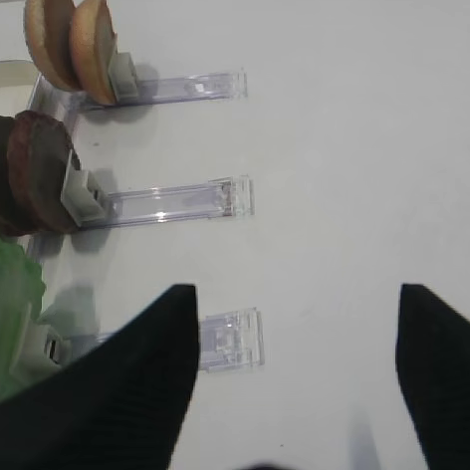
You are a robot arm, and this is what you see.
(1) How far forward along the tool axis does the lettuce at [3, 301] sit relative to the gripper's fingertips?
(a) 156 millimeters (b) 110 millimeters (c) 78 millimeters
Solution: b
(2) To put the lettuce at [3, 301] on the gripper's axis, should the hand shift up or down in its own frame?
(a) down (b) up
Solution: a
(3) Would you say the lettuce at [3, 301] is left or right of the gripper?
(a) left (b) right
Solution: a
